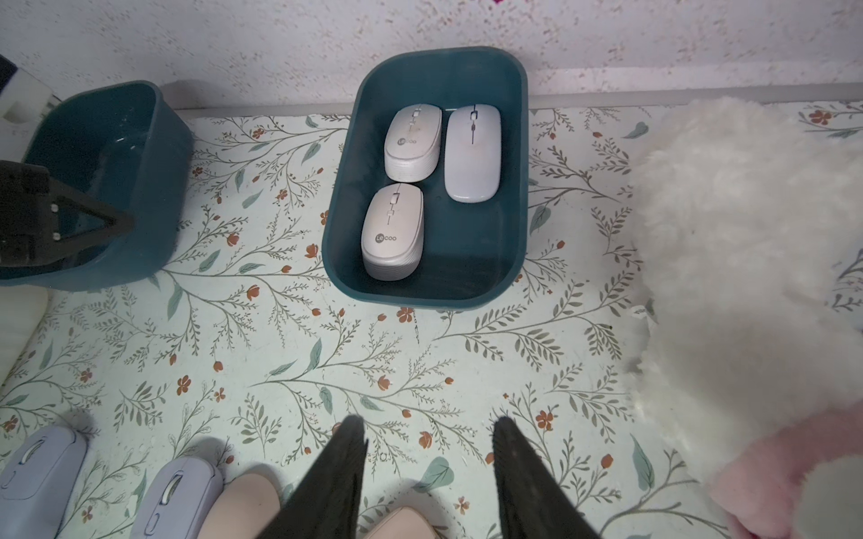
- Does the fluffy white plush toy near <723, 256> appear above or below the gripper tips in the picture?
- Above.
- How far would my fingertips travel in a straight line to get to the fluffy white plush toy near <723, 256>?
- About 16.9 cm.
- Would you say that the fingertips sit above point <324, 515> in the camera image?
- Yes.
